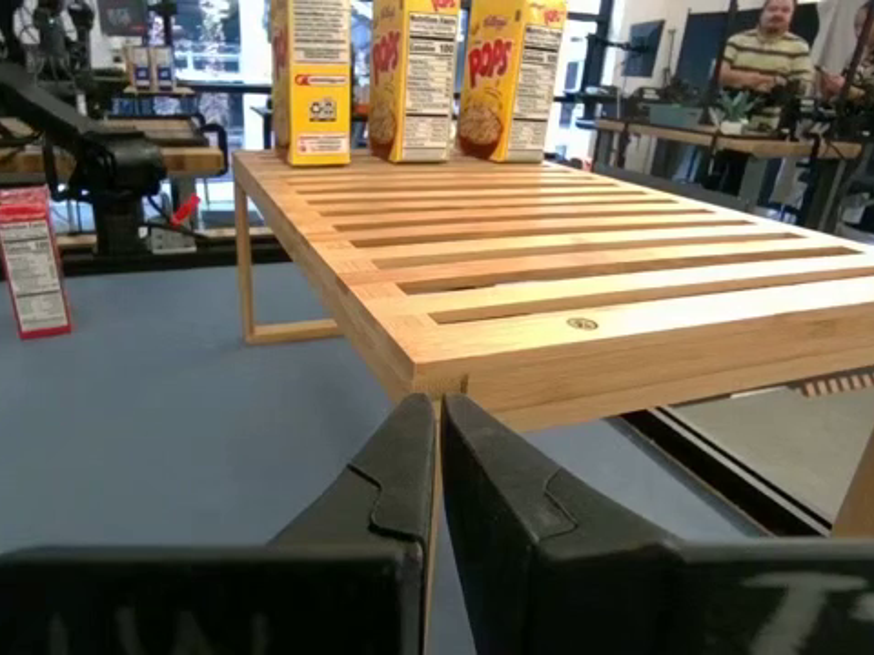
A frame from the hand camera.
**Question:** Left or right: which way must the jaws travel to line up with the yellow cereal box near <514, 26>?
**Answer:** right

**Question:** Based on the hand-eye camera, up or down to aim at the yellow cereal box near <514, 26>?
**Answer:** up

**Question:** Need depth of the yellow cereal box near <514, 26> from the camera.
**Answer:** 42.5 centimeters

